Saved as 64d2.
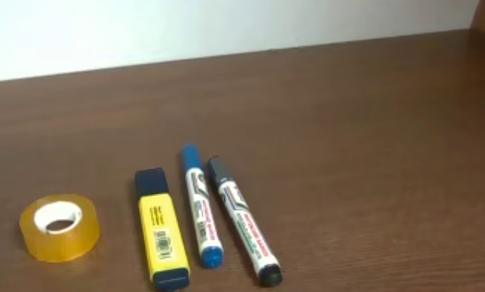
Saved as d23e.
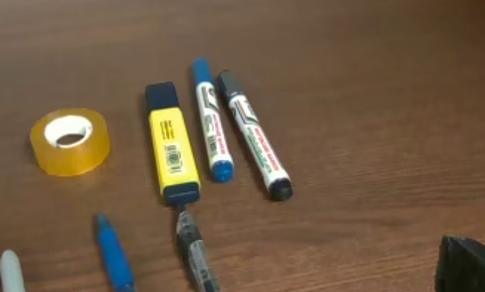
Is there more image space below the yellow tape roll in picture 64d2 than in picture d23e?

No.

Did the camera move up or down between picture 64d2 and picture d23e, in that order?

Down.

